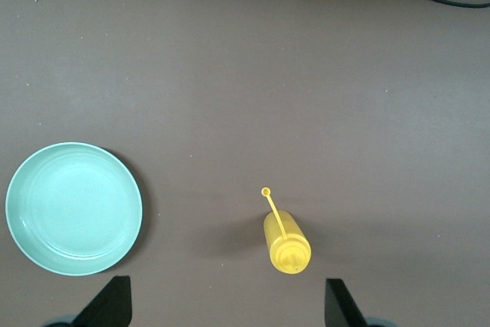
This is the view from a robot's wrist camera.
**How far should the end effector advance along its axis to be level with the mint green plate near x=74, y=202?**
339 millimetres

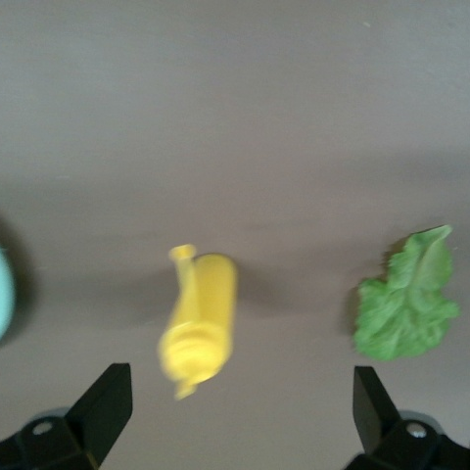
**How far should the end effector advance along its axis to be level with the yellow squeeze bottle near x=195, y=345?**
95 millimetres

